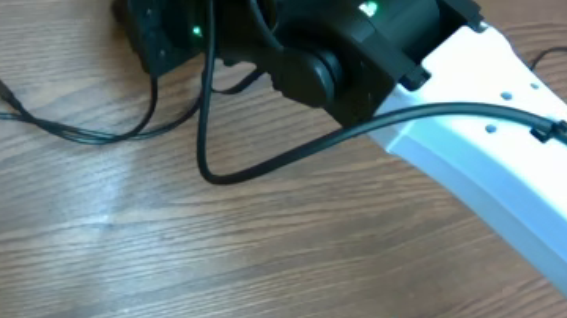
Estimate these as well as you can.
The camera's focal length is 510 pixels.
Compute the depth of point 457,153 in camera coordinates. Answer in inches.
10.0

Of point 419,142 and point 241,251, which is a longer way from the camera?
point 241,251

I need the actual distance from point 340,244 to point 68,178, not the on-screen one. Answer in inches.
10.5

How far off is point 340,244 from whoever took this picture? Answer in inches.
20.3

Tell me how far into the scene point 314,62 sits, measured from the camera. Answer in inches.
10.2

Please report the distance between the lens and point 251,214. Answer in inches.
18.9

